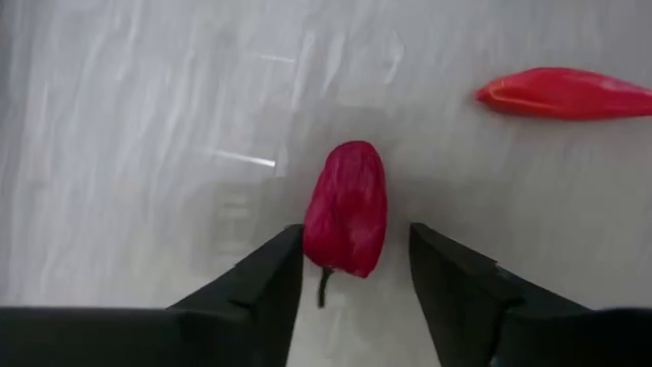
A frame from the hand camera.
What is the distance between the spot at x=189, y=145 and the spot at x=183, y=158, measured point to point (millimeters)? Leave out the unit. 5
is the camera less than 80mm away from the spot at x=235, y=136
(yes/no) No.
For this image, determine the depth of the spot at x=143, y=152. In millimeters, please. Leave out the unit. 105
